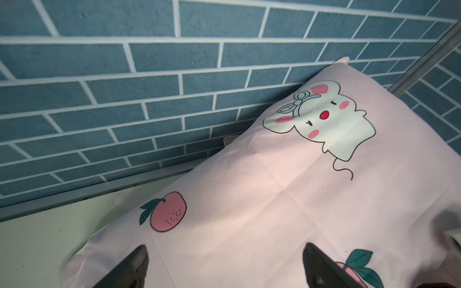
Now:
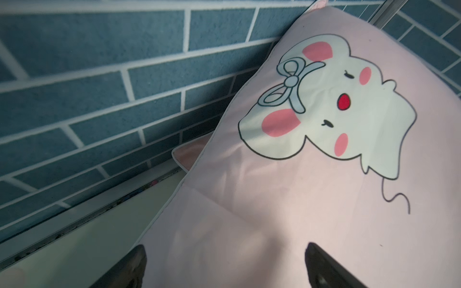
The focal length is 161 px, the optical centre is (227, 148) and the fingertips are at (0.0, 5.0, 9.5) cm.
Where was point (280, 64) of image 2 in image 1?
[296, 94]
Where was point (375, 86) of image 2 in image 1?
[349, 111]
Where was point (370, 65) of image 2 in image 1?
[349, 100]
